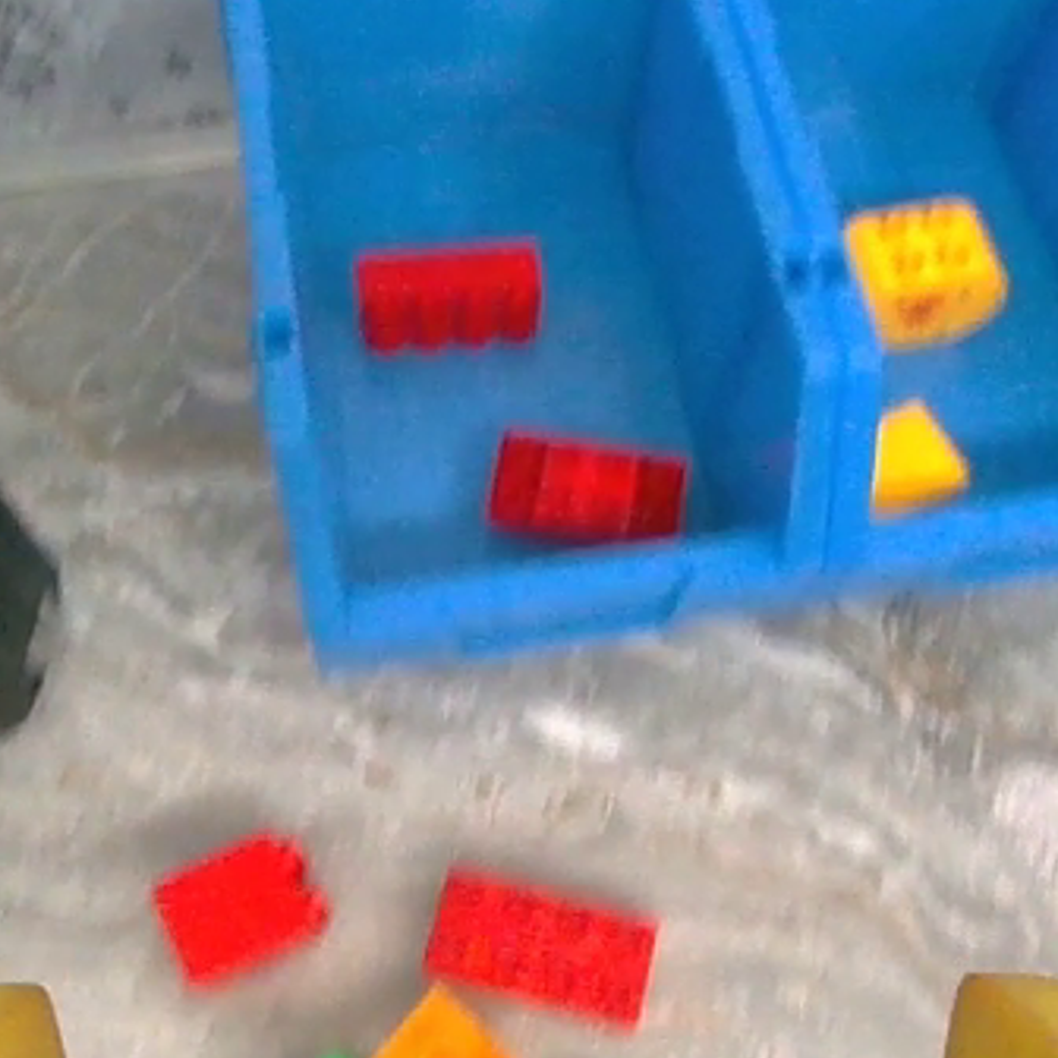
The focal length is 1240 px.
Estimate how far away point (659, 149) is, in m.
0.434
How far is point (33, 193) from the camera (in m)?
0.489
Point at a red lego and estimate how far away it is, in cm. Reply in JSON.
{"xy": [543, 943], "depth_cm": 35.7}
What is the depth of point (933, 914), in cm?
38.0
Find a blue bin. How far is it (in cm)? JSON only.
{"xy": [499, 593], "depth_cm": 36.1}
